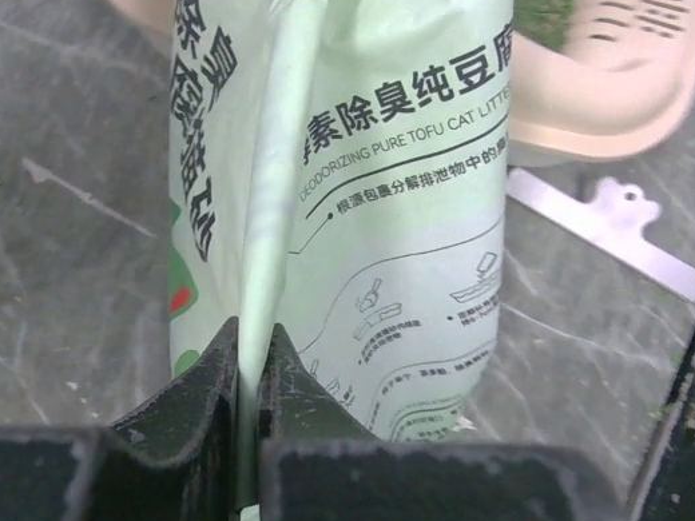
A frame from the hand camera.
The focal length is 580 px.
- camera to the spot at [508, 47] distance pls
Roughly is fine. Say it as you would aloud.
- eighteen centimetres
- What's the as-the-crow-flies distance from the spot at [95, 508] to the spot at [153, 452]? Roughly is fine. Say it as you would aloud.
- four centimetres
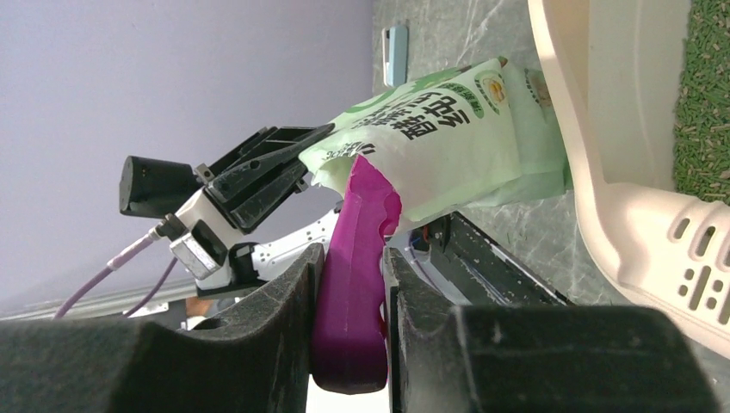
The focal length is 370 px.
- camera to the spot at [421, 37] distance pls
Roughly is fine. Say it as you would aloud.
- sixty centimetres
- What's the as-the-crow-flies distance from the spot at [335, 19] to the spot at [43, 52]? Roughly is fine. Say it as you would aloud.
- fifty-three centimetres
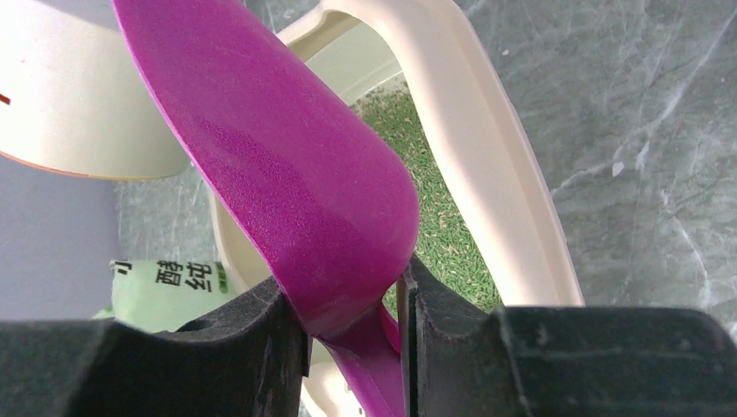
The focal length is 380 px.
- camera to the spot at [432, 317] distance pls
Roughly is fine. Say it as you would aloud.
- eight centimetres
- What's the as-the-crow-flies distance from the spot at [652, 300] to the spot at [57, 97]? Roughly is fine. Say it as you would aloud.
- fifty-seven centimetres
